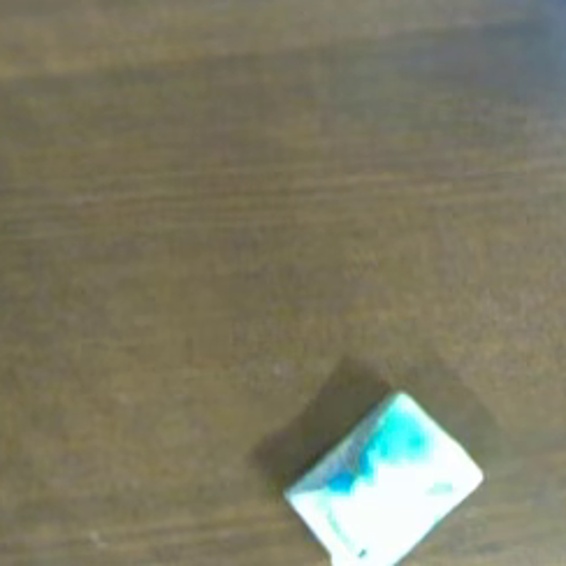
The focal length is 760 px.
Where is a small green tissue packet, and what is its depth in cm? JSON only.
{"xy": [397, 474], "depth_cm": 33.4}
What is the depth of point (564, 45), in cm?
42.7
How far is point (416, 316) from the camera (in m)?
0.388
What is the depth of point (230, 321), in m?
0.394
